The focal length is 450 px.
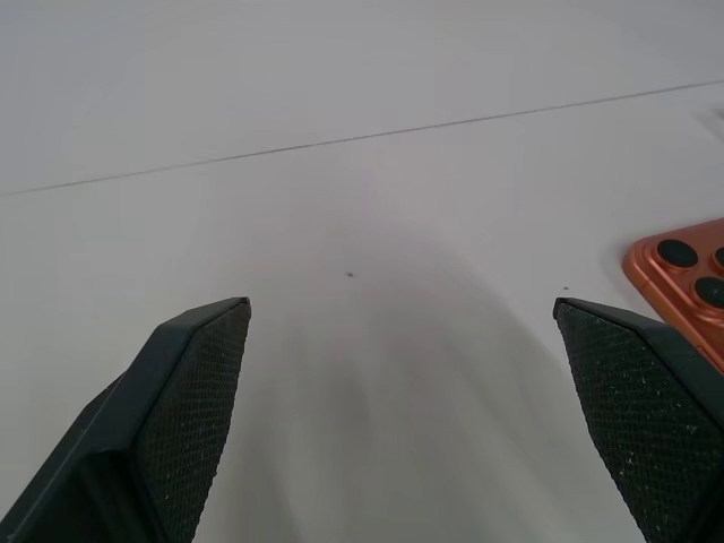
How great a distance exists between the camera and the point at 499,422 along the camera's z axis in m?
0.12

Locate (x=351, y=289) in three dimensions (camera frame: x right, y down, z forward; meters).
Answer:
(-0.003, 0.005, 0.149)

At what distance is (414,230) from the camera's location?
16.7cm

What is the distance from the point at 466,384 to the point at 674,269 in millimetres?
88

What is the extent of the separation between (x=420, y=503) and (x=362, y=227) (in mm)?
95

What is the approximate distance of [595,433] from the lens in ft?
0.27

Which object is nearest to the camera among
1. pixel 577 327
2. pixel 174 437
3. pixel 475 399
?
pixel 174 437

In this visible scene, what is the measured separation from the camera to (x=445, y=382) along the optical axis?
130mm

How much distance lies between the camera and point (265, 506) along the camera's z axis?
0.10 metres

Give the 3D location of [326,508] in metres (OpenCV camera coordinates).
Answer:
(-0.008, 0.057, 0.107)

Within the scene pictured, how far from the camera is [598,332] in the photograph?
83mm

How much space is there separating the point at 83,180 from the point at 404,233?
0.13 meters

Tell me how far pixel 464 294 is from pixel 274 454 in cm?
7.9

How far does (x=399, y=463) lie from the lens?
0.381 feet

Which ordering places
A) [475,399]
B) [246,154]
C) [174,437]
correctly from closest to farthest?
[174,437] → [475,399] → [246,154]

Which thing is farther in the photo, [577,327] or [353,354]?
[353,354]

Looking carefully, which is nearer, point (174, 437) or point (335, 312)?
point (174, 437)

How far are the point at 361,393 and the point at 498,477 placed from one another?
0.04m

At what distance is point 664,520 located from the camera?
0.07 meters

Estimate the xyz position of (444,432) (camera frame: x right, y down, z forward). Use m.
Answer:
(0.023, 0.043, 0.121)

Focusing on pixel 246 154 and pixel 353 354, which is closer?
pixel 353 354

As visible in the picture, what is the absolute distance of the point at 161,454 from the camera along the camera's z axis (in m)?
0.06

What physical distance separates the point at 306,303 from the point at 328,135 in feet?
0.30
